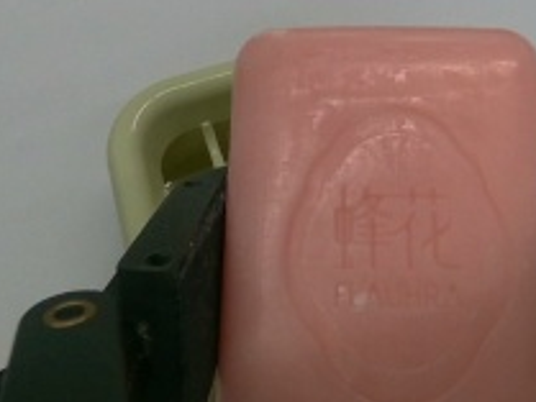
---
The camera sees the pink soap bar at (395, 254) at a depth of 8 centimeters.
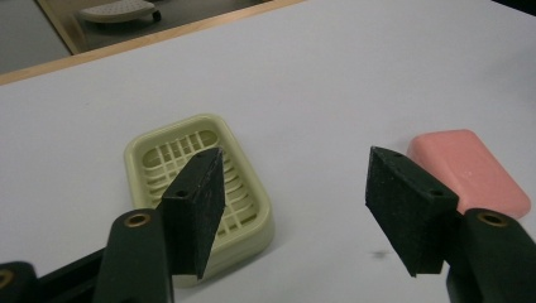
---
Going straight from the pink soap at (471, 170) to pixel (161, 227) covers 22 centimeters.
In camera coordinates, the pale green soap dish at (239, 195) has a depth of 21 centimeters.
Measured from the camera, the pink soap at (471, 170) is 20 centimeters away.
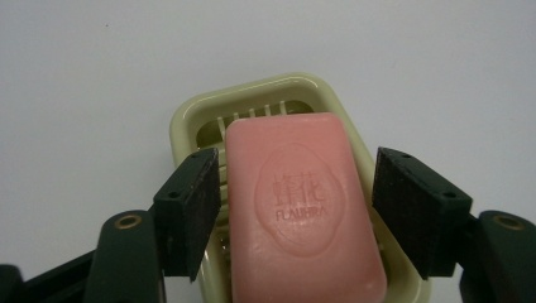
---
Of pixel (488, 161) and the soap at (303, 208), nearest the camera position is the soap at (303, 208).
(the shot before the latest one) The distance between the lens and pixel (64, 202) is 23 centimeters.
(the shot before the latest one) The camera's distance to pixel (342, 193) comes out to 22 centimeters.
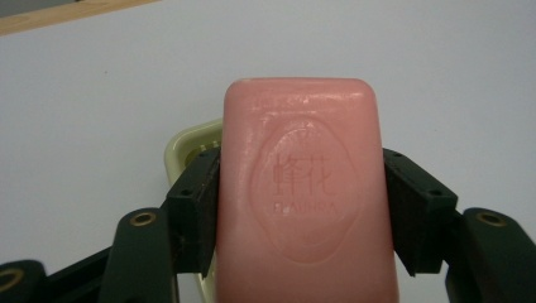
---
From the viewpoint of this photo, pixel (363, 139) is 8 centimeters away.
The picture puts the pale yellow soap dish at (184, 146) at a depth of 18 centimeters.
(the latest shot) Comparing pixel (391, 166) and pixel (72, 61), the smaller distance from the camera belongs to pixel (391, 166).
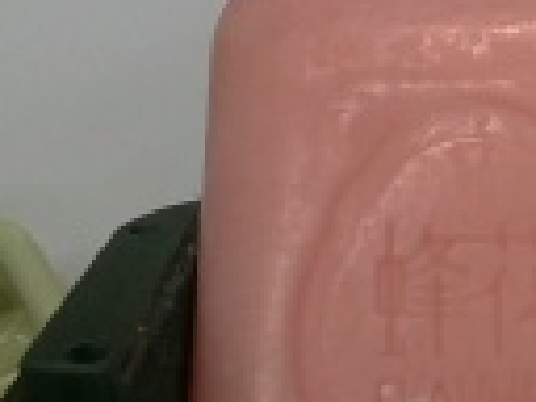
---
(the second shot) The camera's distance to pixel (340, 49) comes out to 36 centimeters.
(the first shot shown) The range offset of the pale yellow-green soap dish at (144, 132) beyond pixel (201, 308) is 7 centimeters.
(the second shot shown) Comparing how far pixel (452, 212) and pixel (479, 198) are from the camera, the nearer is pixel (452, 212).
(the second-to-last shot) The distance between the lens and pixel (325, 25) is 29 centimeters.
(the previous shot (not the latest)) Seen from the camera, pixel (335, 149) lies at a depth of 8 centimeters.
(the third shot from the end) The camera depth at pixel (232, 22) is 21 centimeters.
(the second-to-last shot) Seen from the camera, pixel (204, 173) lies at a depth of 7 centimeters.
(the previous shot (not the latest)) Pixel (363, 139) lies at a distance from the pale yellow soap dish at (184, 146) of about 13 centimeters.
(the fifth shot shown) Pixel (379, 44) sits 8 centimeters from the camera.
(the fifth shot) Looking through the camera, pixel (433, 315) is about 7 centimeters away.
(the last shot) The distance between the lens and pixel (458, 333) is 7 centimeters.
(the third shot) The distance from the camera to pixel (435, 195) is 7 centimeters.
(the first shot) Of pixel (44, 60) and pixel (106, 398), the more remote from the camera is pixel (44, 60).
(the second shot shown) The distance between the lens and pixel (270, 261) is 19 centimeters.
